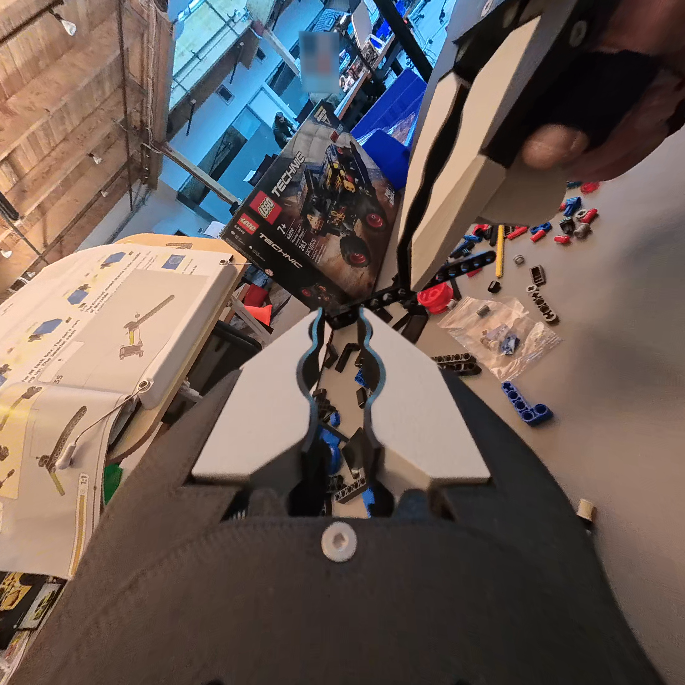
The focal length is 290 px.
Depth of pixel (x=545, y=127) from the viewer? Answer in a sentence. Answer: The depth of pixel (x=545, y=127) is 0.105 m.
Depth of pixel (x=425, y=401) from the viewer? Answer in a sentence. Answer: The depth of pixel (x=425, y=401) is 0.082 m.
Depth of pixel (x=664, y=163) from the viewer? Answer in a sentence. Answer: The depth of pixel (x=664, y=163) is 0.194 m.
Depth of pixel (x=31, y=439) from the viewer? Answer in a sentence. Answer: The depth of pixel (x=31, y=439) is 0.267 m.
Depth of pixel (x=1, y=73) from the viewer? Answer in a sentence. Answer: The depth of pixel (x=1, y=73) is 2.955 m.
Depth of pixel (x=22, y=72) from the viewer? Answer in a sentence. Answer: The depth of pixel (x=22, y=72) is 3.134 m.
